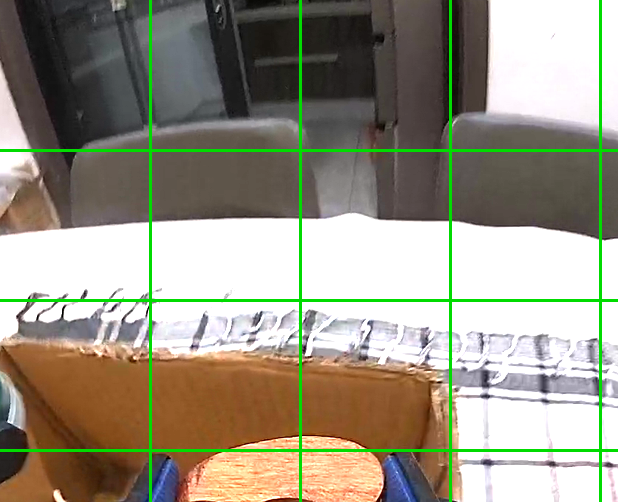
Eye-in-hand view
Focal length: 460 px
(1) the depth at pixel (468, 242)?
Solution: I'd estimate 50.7 centimeters.
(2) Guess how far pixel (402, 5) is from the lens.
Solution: It's roughly 129.9 centimeters from the lens.
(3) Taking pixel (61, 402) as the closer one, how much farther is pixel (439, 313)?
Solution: Roughly 18.3 centimeters farther from the camera.
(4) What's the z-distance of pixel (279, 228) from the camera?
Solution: It's 56.1 centimeters away.
